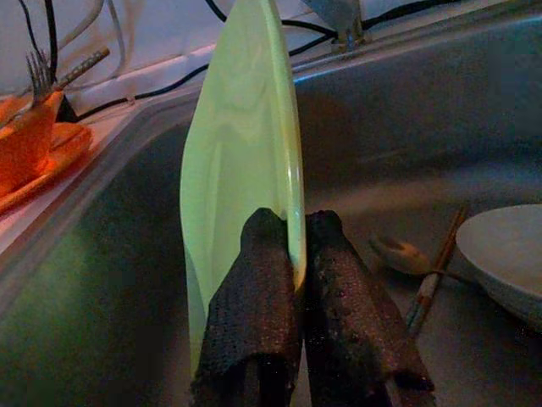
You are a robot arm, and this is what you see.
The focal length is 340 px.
- Tell me how far into the scene the spot at pixel (x=515, y=95) sits, measured from the camera. Answer in mm. Leave out the unit.
= 312
- Guess how far the spot at pixel (x=74, y=51) is from the lens. Answer in mm. Leave out the unit.
= 427
- Estimate the distance from the camera to the spot at pixel (x=358, y=107). Answer in mm. Leave out the unit.
= 352
